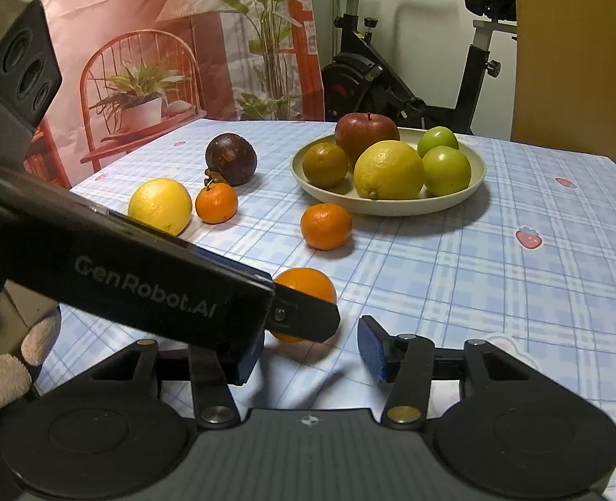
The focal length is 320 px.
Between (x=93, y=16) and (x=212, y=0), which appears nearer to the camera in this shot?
(x=93, y=16)

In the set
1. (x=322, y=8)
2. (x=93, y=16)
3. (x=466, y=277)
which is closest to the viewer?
(x=466, y=277)

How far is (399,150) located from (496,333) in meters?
0.15

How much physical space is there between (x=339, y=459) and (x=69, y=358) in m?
0.22

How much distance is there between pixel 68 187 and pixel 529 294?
3.765ft

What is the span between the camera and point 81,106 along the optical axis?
0.72 meters

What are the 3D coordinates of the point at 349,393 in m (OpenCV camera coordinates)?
(0.020, 0.069, 0.141)

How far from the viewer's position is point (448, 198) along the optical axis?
0.22 metres

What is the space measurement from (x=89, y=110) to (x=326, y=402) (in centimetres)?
104.6

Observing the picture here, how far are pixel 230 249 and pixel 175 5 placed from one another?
984 mm

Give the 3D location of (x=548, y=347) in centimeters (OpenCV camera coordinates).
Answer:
(13.5, 5.5, 13.5)

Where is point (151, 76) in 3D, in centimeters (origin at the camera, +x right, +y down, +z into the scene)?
(-50.2, -55.4, 81.5)

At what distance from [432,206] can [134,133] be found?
38.93 inches

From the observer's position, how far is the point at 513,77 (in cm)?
85.6

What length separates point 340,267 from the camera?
8.51 inches

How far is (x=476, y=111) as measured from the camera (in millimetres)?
1057

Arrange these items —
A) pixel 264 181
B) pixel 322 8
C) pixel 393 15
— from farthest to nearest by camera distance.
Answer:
pixel 322 8 > pixel 393 15 > pixel 264 181

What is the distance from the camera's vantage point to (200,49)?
2.827ft

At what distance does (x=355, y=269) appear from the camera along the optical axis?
213 millimetres

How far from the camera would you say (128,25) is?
2.215 ft

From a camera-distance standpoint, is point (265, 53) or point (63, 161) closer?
point (63, 161)

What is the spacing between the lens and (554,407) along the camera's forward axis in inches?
1.80

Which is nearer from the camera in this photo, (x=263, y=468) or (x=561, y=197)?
(x=263, y=468)
